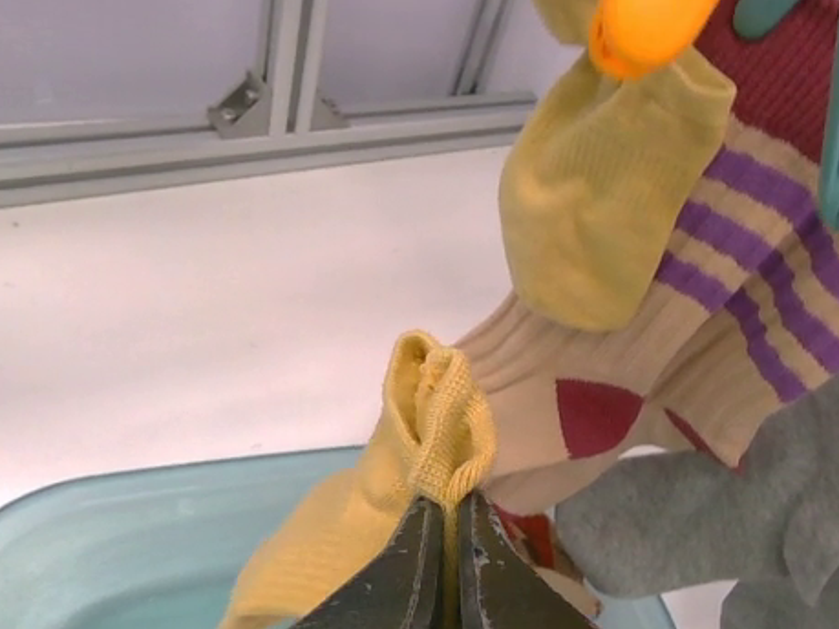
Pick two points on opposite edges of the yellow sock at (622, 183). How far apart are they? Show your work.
Physical size ≈ 6.1 cm
Edge pixels: (522, 133), (679, 212)
Apparent size = √((679 − 522)² + (212 − 133)²) = 176 px
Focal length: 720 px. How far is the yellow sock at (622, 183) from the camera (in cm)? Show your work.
Depth = focal length × physical size / apparent size = 720 × 6.1 / 176 = 25.0 cm
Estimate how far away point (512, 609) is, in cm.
8.7
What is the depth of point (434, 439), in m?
0.14
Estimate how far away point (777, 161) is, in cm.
23.1
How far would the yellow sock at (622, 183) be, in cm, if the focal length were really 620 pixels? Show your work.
Depth = focal length × physical size / apparent size = 620 × 6.1 / 176 = 21.5 cm
